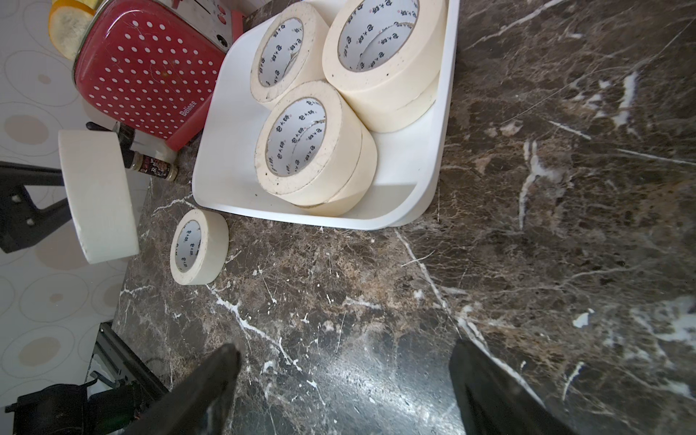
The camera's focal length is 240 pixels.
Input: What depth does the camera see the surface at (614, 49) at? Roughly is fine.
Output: 19 centimetres
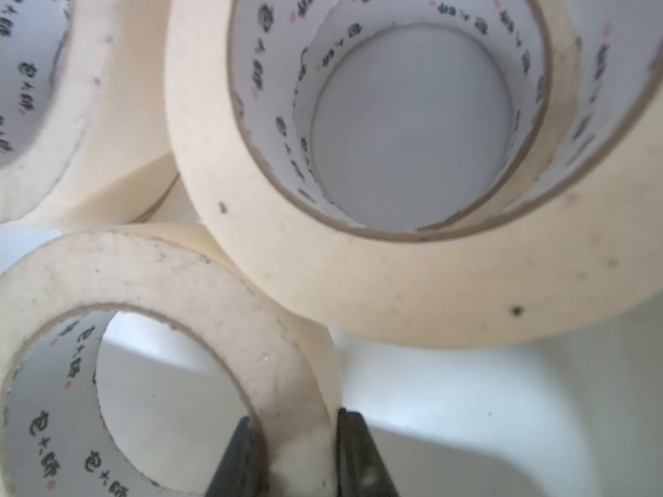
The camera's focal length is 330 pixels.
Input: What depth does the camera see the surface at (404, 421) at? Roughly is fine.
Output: 14 centimetres
